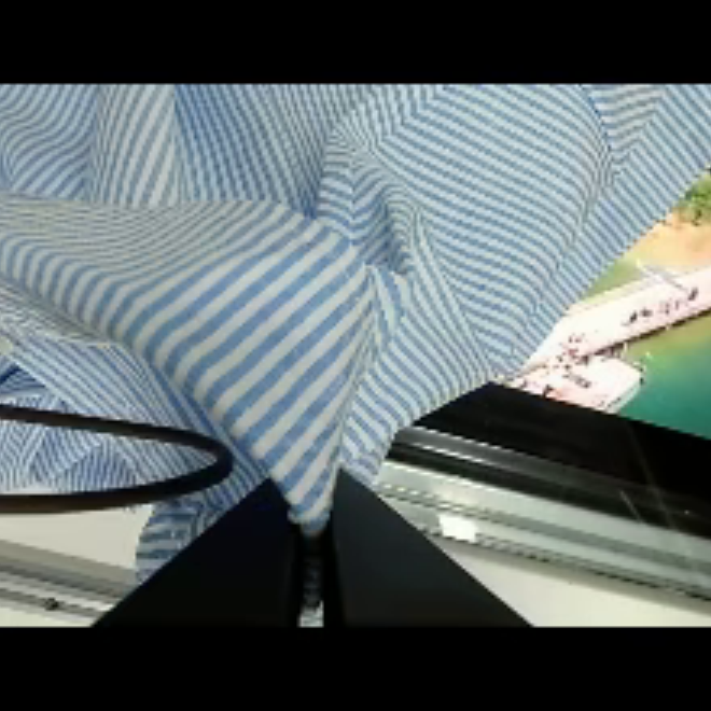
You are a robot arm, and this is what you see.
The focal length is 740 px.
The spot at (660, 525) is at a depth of 45 cm.
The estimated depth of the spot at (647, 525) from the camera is 45 cm.
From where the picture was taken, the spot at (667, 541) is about 45 cm away.
